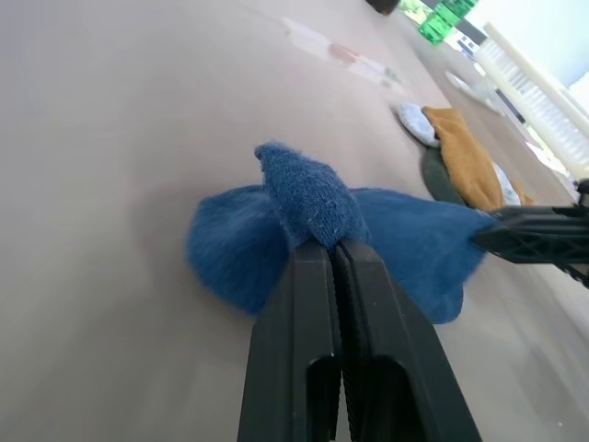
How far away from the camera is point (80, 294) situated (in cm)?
11.2

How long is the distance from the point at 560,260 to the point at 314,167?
167 mm

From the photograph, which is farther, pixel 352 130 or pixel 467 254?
pixel 352 130

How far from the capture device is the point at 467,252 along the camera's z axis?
0.194 m

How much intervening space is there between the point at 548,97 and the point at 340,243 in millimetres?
476

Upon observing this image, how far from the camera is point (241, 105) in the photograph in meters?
0.224

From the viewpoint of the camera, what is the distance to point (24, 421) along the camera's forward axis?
0.089 m

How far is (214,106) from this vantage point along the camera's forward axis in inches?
8.22

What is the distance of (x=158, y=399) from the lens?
107mm

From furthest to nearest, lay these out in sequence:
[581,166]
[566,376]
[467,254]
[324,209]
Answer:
[581,166], [566,376], [467,254], [324,209]

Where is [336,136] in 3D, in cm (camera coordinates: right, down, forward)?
(3.0, -6.3, 26.7)

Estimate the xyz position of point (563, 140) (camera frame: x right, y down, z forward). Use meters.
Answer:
(0.314, -0.096, 0.418)

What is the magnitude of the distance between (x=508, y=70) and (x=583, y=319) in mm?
338

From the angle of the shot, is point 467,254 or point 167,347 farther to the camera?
point 467,254

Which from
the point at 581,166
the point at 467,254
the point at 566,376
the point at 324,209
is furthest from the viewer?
the point at 581,166

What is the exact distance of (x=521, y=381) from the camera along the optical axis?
0.698 feet

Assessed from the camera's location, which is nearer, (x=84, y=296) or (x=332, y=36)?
(x=84, y=296)

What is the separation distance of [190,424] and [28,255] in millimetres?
72

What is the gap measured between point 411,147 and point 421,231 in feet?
0.609

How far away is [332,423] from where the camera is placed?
2.51 inches

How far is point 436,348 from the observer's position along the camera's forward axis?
0.061 metres

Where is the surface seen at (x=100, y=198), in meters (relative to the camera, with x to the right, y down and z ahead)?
(-0.073, -0.009, 0.135)

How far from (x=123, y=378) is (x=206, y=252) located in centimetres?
4.5
